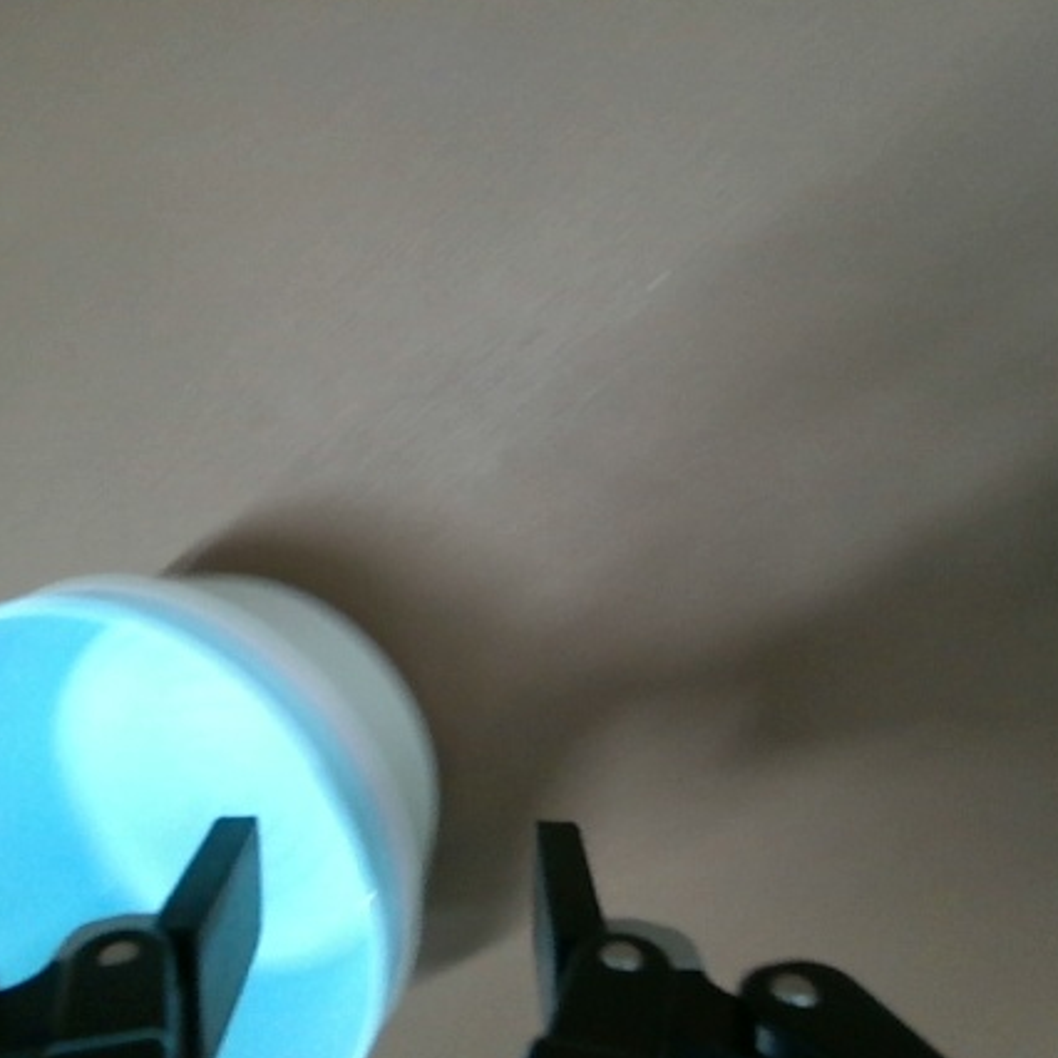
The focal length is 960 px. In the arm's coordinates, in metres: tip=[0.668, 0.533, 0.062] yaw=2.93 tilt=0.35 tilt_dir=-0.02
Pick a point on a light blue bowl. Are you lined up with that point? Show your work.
Light blue bowl: at (68, 741)
Spot straight below the gripper: (501, 741)
Gap right in the picture: about -0.101 m
Gap up in the picture: about -0.004 m
Picture right, in the arm's axes = (cos(yaw), sin(yaw)) = (cos(2.93), sin(2.93)) = (-0.978, 0.210)
Picture up, in the arm's axes = (-sin(yaw), cos(yaw)) = (-0.210, -0.978)
Move = gap right * picture right + gap up * picture up = -0.101 * (-0.978, 0.210) + (-0.004) * (-0.210, -0.978) = (0.100, -0.017) m
New position = tip + move = (0.668, 0.533) + (0.100, -0.017) = (0.768, 0.516) m
Distance to move = sqrt(0.100^2 + (-0.017)^2) = 0.101 m
Lined up (within 0.02 m)? 0.101 >= 0.02, so no
